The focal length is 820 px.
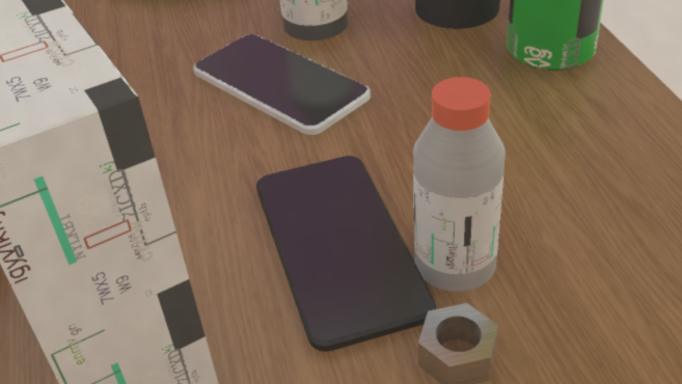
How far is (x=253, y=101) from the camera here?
0.637 metres

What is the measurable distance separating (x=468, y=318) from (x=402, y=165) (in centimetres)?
16.1

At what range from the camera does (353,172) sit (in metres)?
0.561

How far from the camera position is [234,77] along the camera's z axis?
2.170 feet

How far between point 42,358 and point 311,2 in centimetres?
36.5

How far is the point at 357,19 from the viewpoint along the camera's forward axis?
735 millimetres

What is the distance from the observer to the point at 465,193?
1.423ft

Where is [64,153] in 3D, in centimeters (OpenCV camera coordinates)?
(-9.1, -1.3, 27.1)

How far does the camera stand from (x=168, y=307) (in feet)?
1.100

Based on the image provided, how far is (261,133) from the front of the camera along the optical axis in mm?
616

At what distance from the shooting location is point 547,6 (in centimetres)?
61.2

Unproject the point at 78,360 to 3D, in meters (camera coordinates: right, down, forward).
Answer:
(-0.103, 0.066, 0.325)

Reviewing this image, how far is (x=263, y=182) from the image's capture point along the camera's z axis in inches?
22.05

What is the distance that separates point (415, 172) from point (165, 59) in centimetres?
33.6

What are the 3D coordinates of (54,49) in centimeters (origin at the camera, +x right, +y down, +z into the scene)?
(-10.4, -5.2, 30.0)
